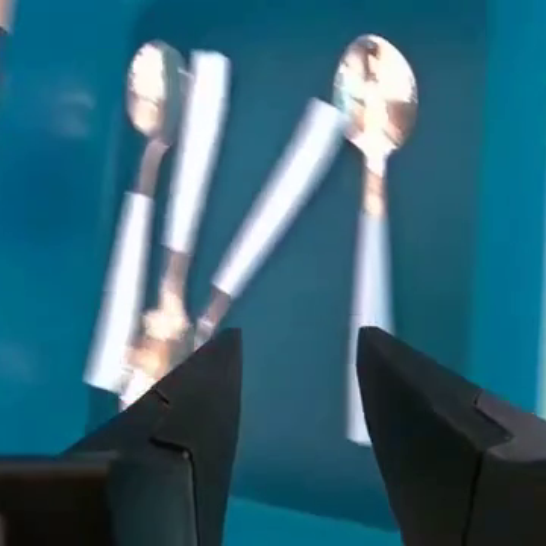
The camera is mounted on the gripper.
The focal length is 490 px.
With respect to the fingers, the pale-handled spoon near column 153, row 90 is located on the left.
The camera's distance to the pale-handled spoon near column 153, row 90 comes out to 0.225 m.
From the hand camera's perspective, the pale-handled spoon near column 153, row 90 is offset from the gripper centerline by 0.056 m up.
